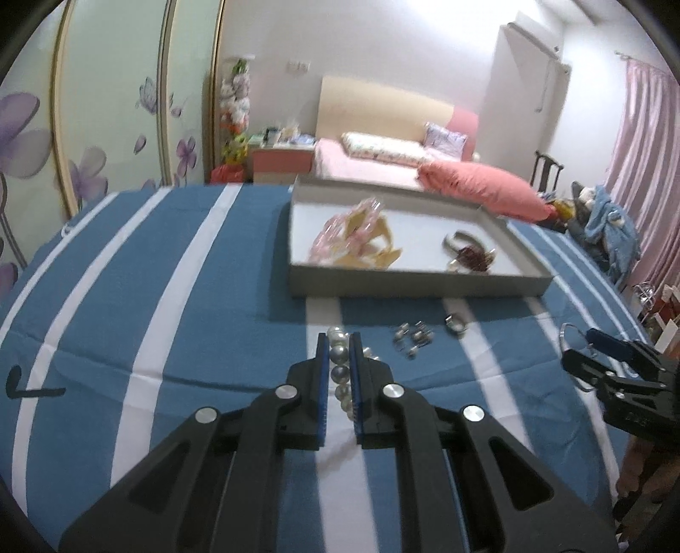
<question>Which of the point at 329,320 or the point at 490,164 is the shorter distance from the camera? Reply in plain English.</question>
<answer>The point at 329,320, I think.</answer>
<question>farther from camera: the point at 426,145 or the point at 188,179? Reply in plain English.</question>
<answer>The point at 426,145, it's more distant.</answer>
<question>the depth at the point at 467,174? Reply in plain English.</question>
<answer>Roughly 1.13 metres.</answer>
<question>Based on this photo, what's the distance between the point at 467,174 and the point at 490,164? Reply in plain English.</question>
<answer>Roughly 1.63 metres.</answer>
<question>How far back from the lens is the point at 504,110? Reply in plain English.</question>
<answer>The depth is 1.86 metres.</answer>
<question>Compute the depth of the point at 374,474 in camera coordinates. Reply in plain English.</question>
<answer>It's roughly 0.12 metres from the lens.</answer>
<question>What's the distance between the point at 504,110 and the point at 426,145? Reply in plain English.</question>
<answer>Approximately 1.11 metres.</answer>
